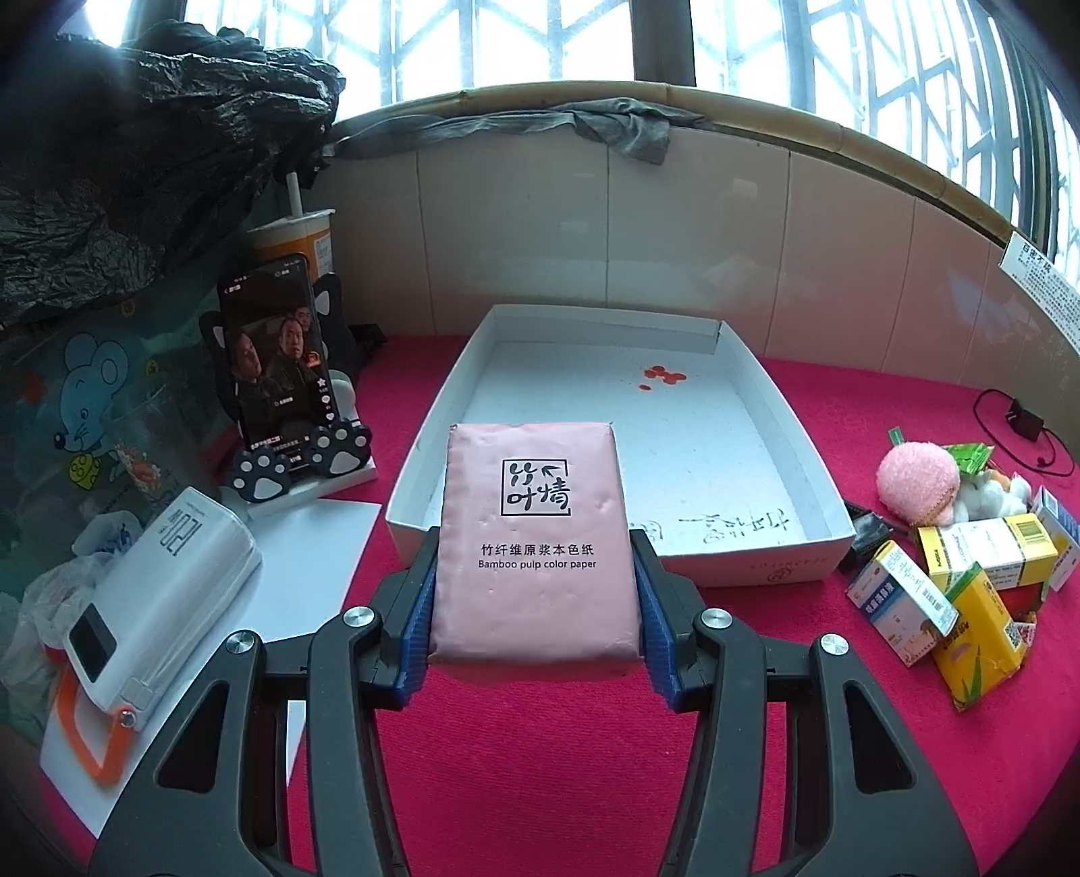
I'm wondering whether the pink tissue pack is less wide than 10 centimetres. Yes
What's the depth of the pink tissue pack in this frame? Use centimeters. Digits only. 9.2
